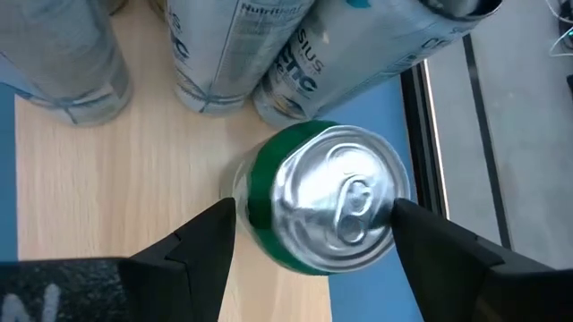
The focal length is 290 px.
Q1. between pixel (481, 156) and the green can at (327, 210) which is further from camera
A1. Pixel (481, 156) is farther.

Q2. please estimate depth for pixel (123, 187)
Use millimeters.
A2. Approximately 184 millimeters.

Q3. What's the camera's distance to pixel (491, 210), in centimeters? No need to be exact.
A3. About 145 centimeters.

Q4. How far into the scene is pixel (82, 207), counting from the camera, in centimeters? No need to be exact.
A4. The camera is 17 centimeters from pixel (82, 207).

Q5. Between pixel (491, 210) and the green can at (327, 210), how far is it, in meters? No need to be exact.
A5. About 1.70 meters, straight-line.

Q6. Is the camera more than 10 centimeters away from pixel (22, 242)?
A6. Yes.

